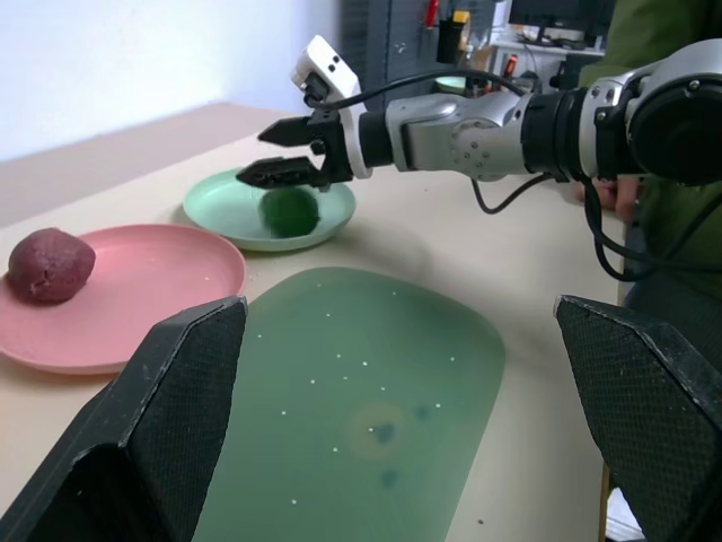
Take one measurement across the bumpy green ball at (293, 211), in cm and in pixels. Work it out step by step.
Actual size ≈ 6.2 cm
Edges: (261, 215), (318, 209)
Apparent size = √((318 − 261)² + (215 − 209)²) = 57 px
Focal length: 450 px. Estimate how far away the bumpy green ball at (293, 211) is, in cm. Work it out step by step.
Depth = focal length × actual size ÷ apparent size = 450 × 6.2 ÷ 57 = 48.9 cm
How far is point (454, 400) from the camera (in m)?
0.303
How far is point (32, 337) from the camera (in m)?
0.318
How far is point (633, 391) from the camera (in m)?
0.074
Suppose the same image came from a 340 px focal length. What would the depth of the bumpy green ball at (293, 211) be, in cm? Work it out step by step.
Depth = focal length × actual size ÷ apparent size = 340 × 6.2 ÷ 57 = 37.0 cm
